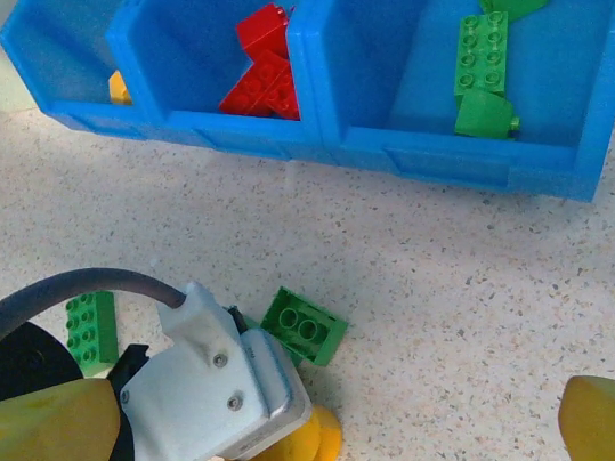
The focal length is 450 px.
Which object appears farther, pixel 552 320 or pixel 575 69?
pixel 575 69

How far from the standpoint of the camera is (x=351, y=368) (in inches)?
11.00

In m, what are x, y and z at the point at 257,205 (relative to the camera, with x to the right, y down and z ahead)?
(-0.039, -0.019, 0.354)

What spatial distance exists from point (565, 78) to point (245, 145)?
0.220m

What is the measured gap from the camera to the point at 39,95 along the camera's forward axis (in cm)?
41.4

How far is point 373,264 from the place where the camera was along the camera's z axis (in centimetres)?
29.7

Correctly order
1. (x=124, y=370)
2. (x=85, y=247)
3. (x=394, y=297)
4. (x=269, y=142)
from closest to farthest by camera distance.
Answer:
1. (x=124, y=370)
2. (x=394, y=297)
3. (x=269, y=142)
4. (x=85, y=247)

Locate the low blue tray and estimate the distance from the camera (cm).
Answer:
(466,168), 24.6 cm

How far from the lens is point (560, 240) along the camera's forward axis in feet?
0.826

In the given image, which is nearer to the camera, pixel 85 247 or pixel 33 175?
pixel 85 247

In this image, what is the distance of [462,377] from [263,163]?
21.9 centimetres

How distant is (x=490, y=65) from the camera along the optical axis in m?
0.283

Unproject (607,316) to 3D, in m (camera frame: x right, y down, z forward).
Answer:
(0.161, 0.046, 0.229)

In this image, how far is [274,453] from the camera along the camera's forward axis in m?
0.237

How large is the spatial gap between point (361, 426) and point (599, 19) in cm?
30.2

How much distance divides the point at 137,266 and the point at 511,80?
32.5 cm

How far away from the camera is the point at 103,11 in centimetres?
44.4

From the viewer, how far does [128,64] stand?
32.2cm
